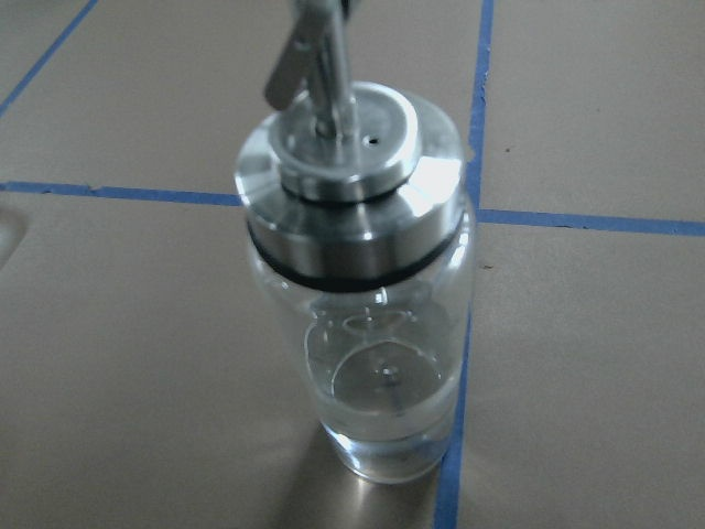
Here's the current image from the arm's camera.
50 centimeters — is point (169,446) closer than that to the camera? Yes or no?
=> Yes
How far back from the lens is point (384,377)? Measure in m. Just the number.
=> 0.147
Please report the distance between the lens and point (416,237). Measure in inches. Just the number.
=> 4.2
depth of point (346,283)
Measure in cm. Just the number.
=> 11.1
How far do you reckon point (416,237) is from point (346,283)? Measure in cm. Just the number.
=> 1.8
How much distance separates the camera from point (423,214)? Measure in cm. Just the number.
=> 10.5
